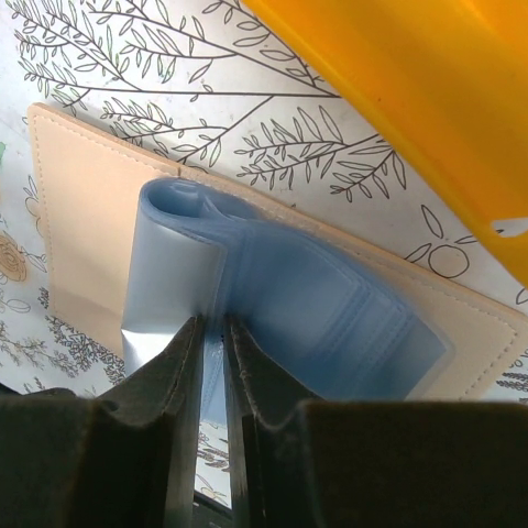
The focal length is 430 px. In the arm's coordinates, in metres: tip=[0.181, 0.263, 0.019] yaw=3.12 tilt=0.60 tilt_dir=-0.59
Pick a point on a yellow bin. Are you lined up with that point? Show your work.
Yellow bin: pixel (464, 98)
Going straight down, the gripper lands at: (213, 325)
Gap right in the image ~ 0.057 m
Gap up in the image ~ 0.085 m
Image right, in the arm's axes = (cos(yaw), sin(yaw)) = (cos(3.12), sin(3.12)) = (-1.000, 0.022)
Image up, in the arm's axes = (-sin(yaw), cos(yaw)) = (-0.022, -1.000)
Move = gap right * image right + gap up * image up = 0.057 * (-1.000, 0.022) + 0.085 * (-0.022, -1.000) = (-0.059, -0.084) m
Goal = tip + move = (0.181, 0.263) + (-0.059, -0.084) = (0.122, 0.179) m
Distance to move = sqrt((-0.059)**2 + (-0.084)**2) = 0.103 m
Lined up (within 0.02 m)? 0.103 >= 0.02, so no
